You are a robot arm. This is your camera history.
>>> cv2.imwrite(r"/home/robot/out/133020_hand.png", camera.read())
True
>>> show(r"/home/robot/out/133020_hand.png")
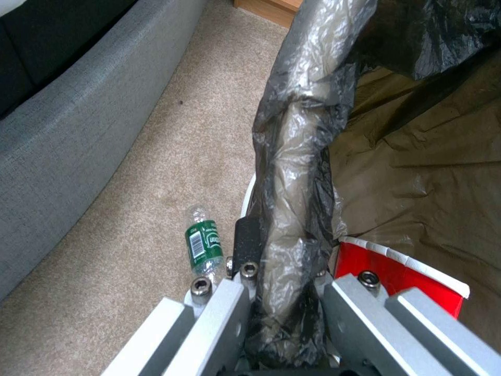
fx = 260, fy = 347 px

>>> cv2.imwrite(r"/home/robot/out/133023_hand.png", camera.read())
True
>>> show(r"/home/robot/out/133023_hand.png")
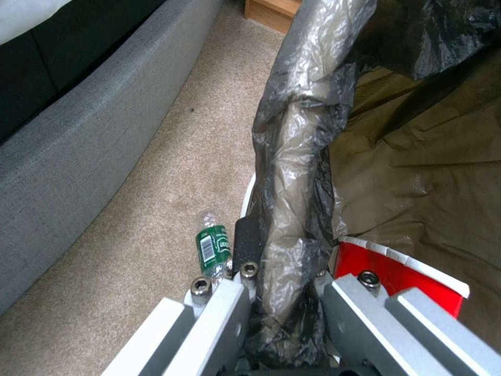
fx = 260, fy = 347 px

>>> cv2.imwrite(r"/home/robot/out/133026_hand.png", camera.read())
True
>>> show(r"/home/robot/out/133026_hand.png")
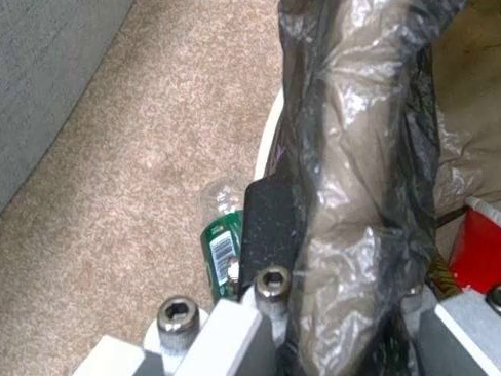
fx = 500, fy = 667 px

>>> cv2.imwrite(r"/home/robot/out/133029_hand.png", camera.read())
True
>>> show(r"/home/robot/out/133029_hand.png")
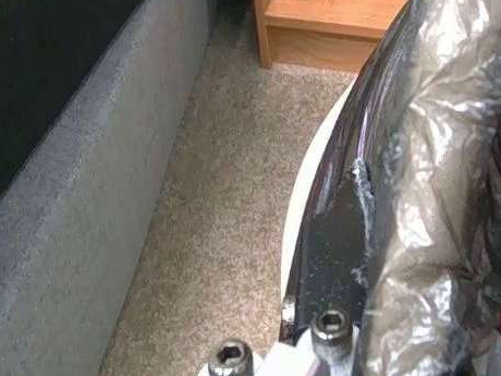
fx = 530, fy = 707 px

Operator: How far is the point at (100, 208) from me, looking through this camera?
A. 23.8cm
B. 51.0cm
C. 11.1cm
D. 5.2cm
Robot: B.
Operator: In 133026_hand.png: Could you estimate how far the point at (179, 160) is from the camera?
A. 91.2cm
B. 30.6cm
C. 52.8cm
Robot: C.
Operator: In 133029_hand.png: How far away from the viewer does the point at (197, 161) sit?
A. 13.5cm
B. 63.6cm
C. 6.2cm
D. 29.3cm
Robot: B.
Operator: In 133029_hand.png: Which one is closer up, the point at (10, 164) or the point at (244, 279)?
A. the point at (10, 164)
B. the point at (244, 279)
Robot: A.
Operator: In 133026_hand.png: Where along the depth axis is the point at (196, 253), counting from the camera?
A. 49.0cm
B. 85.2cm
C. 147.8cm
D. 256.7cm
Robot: A.
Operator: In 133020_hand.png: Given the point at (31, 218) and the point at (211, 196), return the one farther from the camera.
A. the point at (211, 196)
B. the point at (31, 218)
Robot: A.
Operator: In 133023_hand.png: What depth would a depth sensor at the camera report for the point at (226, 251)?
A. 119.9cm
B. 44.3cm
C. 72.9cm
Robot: B.
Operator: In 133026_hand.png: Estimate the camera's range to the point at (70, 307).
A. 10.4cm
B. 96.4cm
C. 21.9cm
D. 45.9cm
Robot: D.
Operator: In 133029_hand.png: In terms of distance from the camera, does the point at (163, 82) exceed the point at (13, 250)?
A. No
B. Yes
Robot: B.
